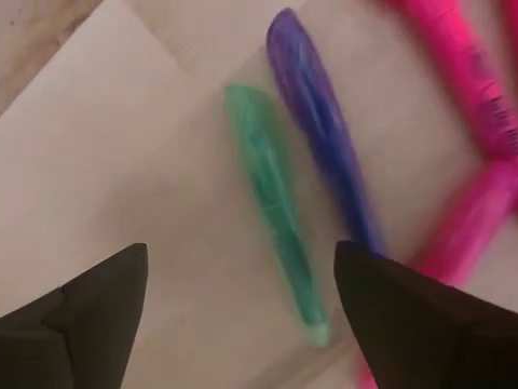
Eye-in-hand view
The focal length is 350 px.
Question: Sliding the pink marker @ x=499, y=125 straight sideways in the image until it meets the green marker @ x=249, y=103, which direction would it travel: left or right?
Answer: left

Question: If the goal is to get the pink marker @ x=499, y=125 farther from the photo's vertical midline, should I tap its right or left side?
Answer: left

